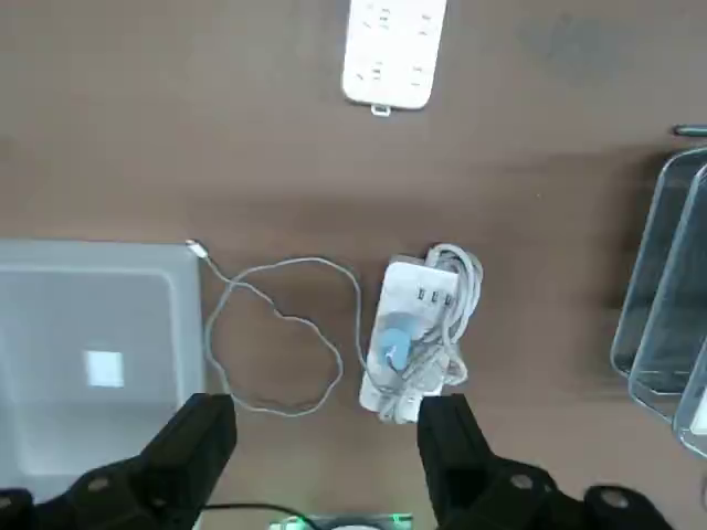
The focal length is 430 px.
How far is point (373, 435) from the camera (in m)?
0.541
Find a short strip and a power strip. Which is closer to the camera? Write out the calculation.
Short strip: pixel (430, 300), depth ≈ 43.9 cm
Power strip: pixel (396, 49), depth ≈ 37.0 cm
Comparison: 37.0 < 43.9
Answer: power strip
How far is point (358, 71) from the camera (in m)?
0.374
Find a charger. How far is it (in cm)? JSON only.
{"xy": [389, 346], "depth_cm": 41.9}
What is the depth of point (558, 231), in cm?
46.8
